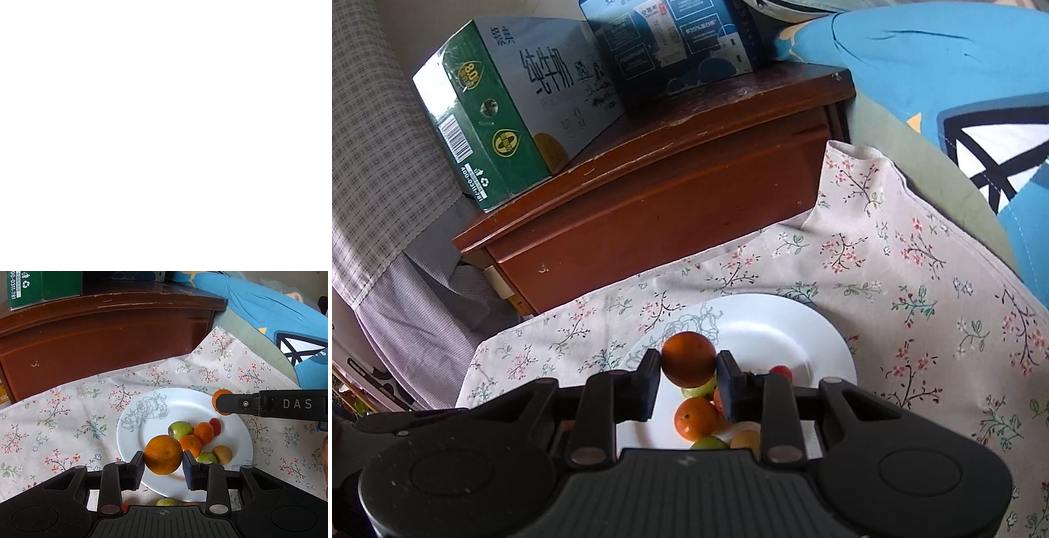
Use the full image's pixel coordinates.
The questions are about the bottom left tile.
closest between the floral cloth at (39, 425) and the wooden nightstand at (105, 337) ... the floral cloth
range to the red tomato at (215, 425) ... 274 millimeters
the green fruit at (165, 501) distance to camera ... 180 millimeters
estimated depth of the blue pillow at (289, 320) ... 257 millimeters
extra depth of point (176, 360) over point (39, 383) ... 130 millimeters
